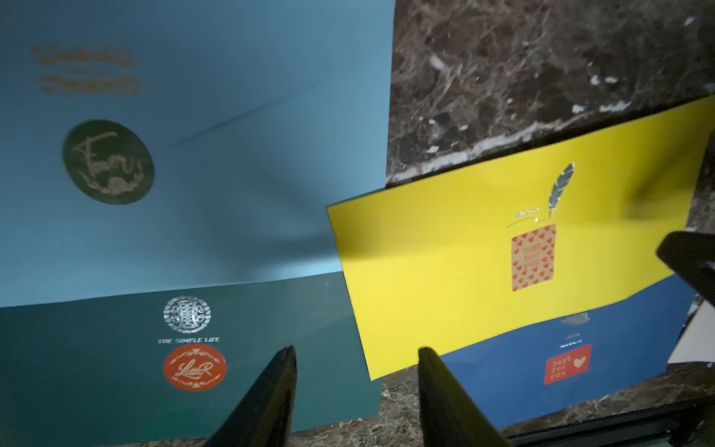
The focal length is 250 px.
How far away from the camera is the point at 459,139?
11.8cm

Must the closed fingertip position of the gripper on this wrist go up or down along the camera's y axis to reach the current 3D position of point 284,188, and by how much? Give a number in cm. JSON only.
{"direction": "up", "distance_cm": 6.2}

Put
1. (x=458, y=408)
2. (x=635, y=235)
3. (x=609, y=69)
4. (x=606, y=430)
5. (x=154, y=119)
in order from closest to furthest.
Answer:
(x=458, y=408), (x=154, y=119), (x=609, y=69), (x=635, y=235), (x=606, y=430)

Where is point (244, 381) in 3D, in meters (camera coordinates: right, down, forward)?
(-0.061, 0.088, 0.144)

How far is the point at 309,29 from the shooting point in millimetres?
93

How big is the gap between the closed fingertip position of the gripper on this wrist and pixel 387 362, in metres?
0.075

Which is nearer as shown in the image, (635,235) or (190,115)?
(190,115)

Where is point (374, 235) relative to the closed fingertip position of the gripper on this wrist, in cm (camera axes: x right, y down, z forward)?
(1.2, -4.2, 3.1)

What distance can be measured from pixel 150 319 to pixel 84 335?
30mm

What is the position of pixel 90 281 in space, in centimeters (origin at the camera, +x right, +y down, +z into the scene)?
(-11.5, 2.7, 11.0)

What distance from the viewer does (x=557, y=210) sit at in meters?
0.140

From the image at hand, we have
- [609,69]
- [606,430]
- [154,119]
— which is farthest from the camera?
[606,430]

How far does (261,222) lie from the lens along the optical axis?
0.376 ft

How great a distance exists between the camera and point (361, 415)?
0.171m

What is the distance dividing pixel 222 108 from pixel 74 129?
2.06 inches

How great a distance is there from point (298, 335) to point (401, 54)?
0.138m

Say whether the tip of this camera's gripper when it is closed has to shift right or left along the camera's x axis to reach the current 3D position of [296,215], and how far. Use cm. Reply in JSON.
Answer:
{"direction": "left", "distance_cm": 2.6}

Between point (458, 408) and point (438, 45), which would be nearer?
point (458, 408)

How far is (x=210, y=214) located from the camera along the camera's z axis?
110 mm

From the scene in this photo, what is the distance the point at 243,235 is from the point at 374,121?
0.076m

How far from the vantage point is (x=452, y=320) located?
155mm

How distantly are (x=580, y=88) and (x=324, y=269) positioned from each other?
148mm

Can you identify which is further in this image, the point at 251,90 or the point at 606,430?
the point at 606,430

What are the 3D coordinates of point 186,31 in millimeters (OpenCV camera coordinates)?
(-58, -61, 87)

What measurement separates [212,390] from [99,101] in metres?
0.141

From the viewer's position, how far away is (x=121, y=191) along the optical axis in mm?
101

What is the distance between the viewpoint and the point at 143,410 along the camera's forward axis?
13.9cm
